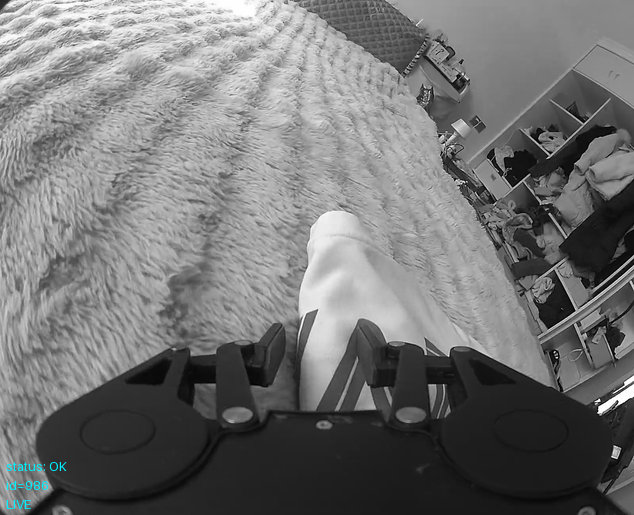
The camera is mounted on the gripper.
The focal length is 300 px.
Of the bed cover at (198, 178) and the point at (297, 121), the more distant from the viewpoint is the point at (297, 121).
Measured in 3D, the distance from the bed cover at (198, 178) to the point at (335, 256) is 11.4cm.
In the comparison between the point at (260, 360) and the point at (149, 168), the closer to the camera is the point at (260, 360).
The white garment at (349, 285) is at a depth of 18.6cm.
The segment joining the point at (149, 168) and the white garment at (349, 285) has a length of 16.1cm.
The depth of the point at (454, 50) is 161.5cm.
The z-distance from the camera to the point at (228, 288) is 16.8cm.
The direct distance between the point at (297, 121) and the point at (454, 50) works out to 207.0cm.
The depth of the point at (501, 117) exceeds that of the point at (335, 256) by 187.7cm.
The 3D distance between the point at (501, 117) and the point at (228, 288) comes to 280.2cm.
